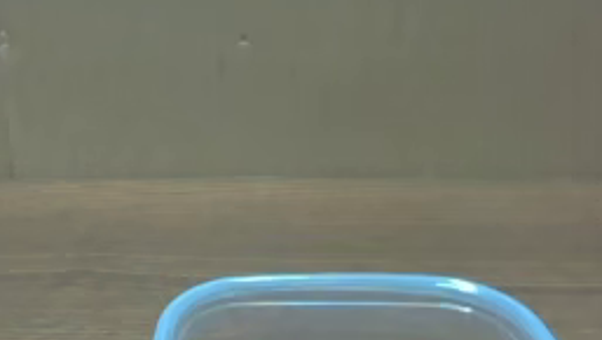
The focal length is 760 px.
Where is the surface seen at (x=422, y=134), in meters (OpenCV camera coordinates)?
(0.094, -0.028, 0.643)

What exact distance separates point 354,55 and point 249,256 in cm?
19.2

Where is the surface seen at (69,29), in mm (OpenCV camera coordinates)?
(-183, -111, 582)

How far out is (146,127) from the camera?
618mm

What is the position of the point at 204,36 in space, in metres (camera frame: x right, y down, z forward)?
(-0.076, -0.104, 0.595)

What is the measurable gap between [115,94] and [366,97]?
0.657ft

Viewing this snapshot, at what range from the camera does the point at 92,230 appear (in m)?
0.535

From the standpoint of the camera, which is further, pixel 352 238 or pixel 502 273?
pixel 352 238

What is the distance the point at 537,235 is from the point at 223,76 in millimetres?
257

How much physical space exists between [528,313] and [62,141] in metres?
0.411

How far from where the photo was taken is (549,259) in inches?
21.02

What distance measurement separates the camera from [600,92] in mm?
645

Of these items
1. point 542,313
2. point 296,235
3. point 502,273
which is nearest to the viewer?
point 542,313

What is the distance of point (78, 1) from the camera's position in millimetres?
575

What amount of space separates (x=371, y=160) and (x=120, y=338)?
295mm

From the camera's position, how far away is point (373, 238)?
0.550 metres

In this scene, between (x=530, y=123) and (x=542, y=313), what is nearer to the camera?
(x=542, y=313)

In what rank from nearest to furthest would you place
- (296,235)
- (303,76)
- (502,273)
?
1. (502,273)
2. (296,235)
3. (303,76)

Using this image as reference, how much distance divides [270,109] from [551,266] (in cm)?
23.6

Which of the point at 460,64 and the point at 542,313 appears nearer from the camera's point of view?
the point at 542,313

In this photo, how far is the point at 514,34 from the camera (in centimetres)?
62.0

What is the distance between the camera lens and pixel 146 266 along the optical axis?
0.494 metres

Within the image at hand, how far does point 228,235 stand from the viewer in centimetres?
54.2
